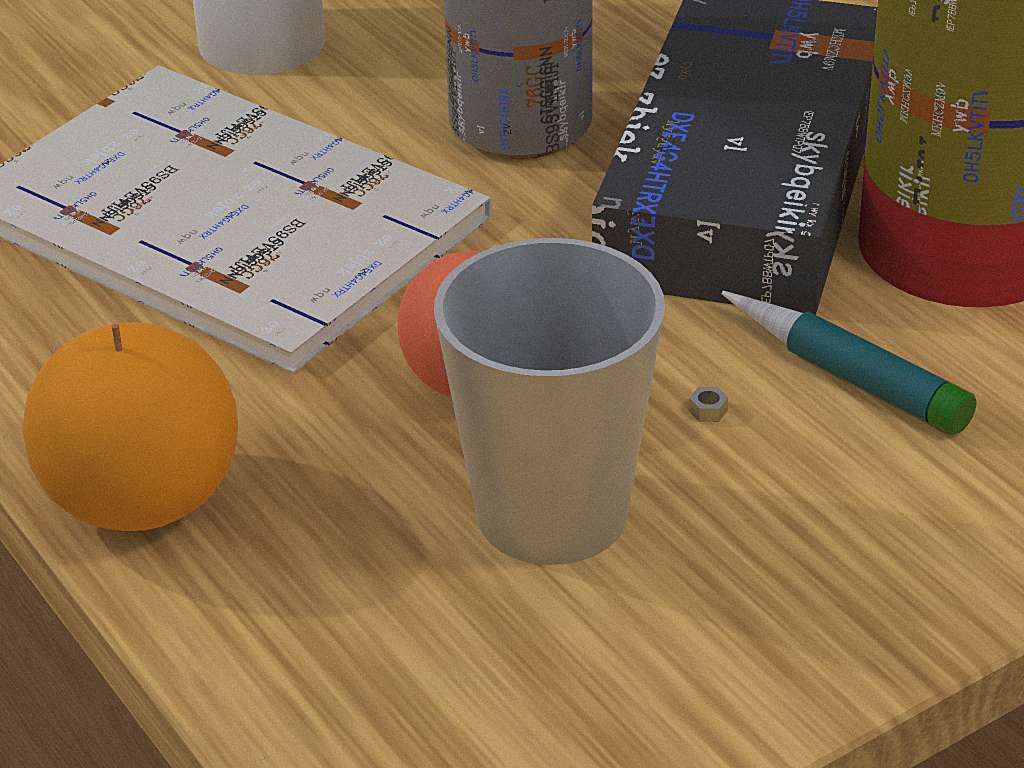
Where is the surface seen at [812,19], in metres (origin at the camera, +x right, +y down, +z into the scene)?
(0.133, -0.161, 1.044)

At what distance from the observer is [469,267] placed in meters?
0.81

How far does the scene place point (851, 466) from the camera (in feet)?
2.85

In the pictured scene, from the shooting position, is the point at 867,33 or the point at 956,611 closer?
the point at 956,611

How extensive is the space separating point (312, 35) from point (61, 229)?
18.0 centimetres

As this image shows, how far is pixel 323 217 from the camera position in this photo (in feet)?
3.23

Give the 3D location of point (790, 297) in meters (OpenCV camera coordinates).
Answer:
(0.111, -0.034, 0.937)

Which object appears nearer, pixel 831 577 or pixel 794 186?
pixel 831 577

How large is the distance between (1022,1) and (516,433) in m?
0.25

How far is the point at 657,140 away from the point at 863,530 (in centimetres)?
21.0

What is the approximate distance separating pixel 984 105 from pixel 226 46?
37.3cm

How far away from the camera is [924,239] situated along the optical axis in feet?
3.06

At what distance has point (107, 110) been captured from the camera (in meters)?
1.05

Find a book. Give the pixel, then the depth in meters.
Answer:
[230, 215], 0.986 meters

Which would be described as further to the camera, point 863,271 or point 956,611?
point 863,271

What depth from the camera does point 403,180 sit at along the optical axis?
1.00 metres

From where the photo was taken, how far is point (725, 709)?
775 mm

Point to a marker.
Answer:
[865,364]

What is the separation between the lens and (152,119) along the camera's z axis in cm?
104.6
